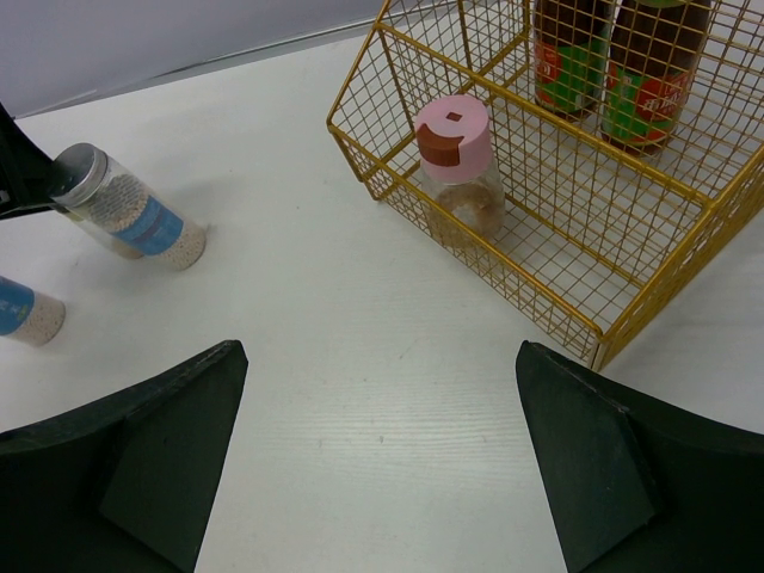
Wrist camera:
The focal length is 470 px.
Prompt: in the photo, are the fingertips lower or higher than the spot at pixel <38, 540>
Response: Higher

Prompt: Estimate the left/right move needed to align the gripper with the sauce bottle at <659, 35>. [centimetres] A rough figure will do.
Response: Right 16 cm

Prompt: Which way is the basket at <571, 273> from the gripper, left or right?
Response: Right

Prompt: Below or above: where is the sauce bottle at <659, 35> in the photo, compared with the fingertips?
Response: Above

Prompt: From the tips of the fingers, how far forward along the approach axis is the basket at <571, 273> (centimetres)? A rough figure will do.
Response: 17 cm

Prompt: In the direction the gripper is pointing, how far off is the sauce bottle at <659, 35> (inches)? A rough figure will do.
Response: 8 in

